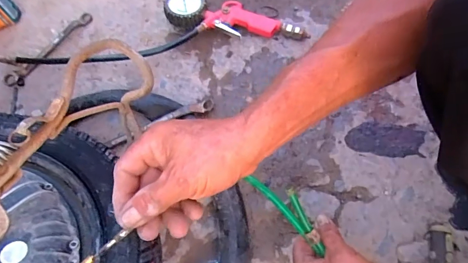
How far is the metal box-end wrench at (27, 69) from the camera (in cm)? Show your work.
Edge pixels: (6, 86), (84, 12)
True size across the view: about 18.5 cm
Apparent size = sqrt((84 - 6)^2 + (86 - 12)^2) = 108 px
Focal length: about 360 px
Distance from the camera = focal length * true size / apparent size = 360 * 18.5 / 108 = 61.7 cm
